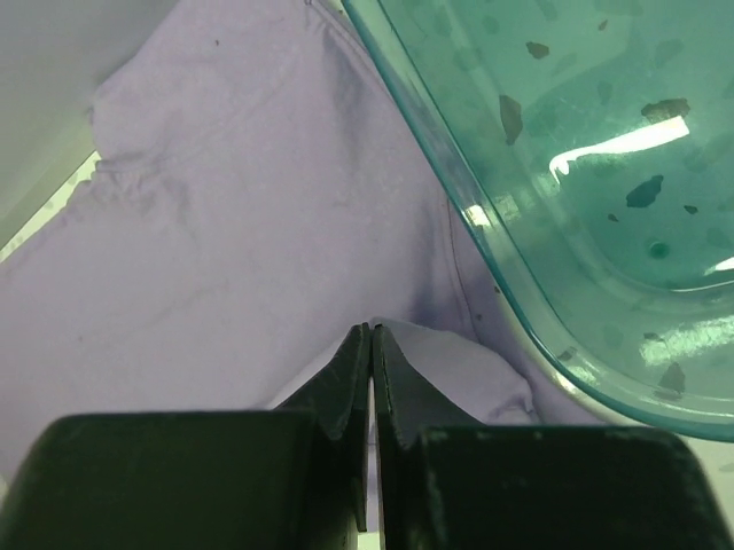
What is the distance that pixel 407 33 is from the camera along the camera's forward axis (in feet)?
0.85

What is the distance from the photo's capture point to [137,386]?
418 mm

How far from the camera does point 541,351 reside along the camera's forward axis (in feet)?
0.59

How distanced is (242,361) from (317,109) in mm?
200

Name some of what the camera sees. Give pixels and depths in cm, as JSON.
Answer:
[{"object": "lavender cloth", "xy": [252, 206], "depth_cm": 32.5}]

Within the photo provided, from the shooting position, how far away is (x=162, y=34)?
325mm

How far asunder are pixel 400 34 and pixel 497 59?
0.06 metres

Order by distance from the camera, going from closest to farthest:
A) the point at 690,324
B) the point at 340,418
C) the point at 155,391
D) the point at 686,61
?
1. the point at 340,418
2. the point at 686,61
3. the point at 690,324
4. the point at 155,391

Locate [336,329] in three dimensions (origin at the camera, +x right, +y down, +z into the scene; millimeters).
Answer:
(-28, 33, 317)

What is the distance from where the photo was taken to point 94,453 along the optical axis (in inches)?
1.27

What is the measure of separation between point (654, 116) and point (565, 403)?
6.35 inches

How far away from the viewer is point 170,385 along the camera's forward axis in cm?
39.9

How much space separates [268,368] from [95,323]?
202mm

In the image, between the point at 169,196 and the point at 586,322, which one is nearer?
the point at 586,322

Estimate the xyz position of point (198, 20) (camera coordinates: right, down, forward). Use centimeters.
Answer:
(-12.3, -18.2, 31.0)

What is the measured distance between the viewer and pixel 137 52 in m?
0.35

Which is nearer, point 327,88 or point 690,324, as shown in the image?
point 690,324

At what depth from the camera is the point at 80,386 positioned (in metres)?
0.45
